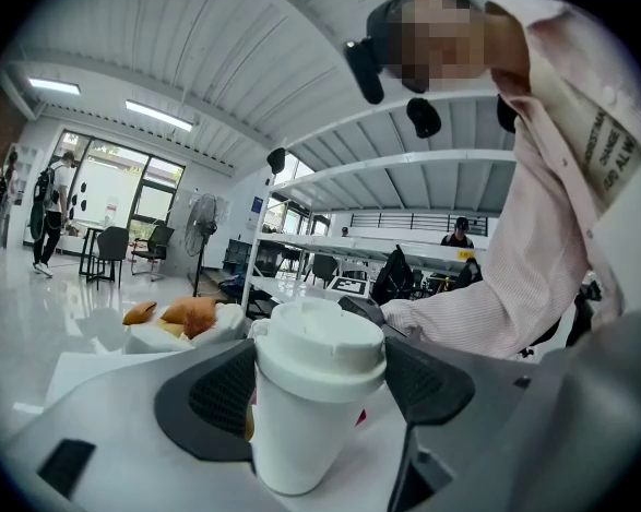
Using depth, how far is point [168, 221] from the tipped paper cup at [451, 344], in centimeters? No tipped paper cup in this image.
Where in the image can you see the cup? [312, 405]
